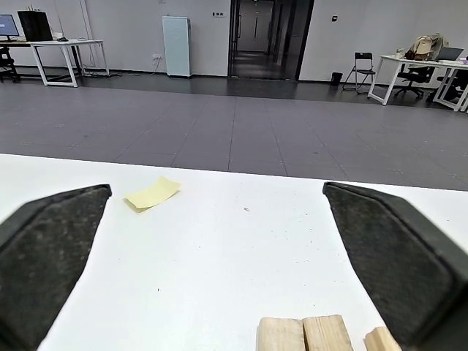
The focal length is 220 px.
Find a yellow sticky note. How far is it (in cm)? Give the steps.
Pixel: (164, 188)
Edges: (133, 204), (175, 182)
Size in pixels = √((175 − 133)² + (204 − 182)²) = 47 px
Actual size ≈ 8.2 cm
Distance = focal length × actual size / size in pixels = 220 × 8.2 / 47 = 38.4 cm
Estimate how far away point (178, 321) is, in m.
0.216
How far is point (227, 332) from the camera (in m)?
0.210
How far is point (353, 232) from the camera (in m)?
0.077
